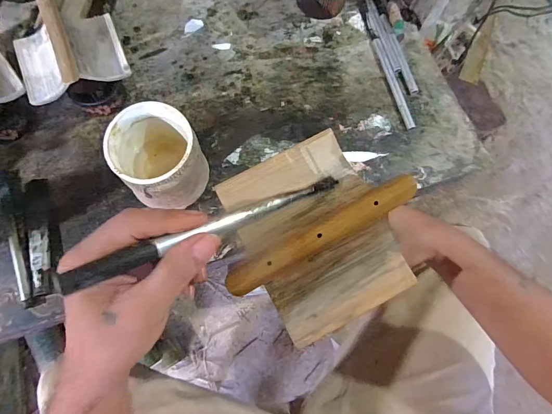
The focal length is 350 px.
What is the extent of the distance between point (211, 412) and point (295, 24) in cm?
60.0

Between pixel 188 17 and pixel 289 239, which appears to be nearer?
pixel 289 239

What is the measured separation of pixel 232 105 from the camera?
1.745 feet

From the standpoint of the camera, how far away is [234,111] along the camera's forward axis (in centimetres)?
53.0

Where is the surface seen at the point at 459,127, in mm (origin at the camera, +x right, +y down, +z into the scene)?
(280, -122, 538)

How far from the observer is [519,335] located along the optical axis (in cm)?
32.7

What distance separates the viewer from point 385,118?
534 millimetres

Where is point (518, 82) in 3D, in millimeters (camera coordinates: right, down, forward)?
(556, -285, 807)

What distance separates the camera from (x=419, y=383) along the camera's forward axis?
1.514 ft

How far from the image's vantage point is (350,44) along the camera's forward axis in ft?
1.866

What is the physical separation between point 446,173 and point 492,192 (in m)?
0.505

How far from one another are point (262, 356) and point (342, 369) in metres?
0.460

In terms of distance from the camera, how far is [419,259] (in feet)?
1.059

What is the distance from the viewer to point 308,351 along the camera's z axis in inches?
36.36

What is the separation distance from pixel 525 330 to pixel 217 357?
2.501 ft

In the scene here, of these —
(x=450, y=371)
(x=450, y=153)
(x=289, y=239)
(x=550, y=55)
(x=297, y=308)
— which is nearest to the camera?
(x=289, y=239)

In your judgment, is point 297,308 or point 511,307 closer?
point 297,308

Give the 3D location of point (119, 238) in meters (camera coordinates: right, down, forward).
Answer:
(-0.095, 0.020, 0.215)

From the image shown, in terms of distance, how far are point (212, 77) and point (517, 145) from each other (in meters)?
0.745

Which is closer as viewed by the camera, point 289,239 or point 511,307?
point 289,239

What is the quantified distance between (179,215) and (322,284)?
0.136 m

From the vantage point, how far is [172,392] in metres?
0.516

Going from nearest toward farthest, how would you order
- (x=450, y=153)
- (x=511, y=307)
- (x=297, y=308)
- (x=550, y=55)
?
(x=297, y=308) → (x=511, y=307) → (x=450, y=153) → (x=550, y=55)
